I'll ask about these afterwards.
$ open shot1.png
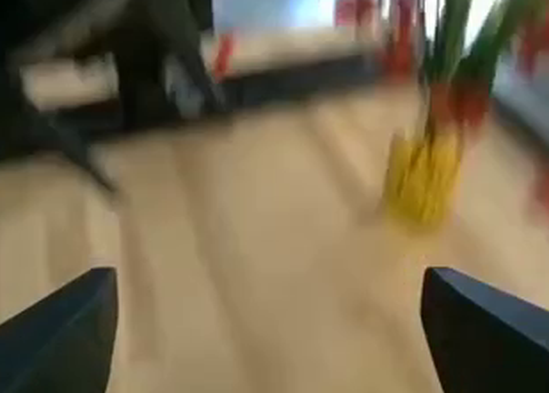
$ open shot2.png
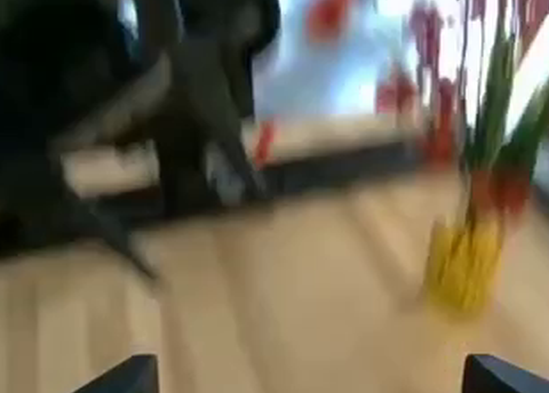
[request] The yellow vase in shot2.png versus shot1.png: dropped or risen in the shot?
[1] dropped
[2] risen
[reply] 1
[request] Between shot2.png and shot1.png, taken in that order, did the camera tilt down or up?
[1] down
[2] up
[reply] 1
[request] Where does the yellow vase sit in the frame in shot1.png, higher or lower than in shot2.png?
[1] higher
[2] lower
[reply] 1
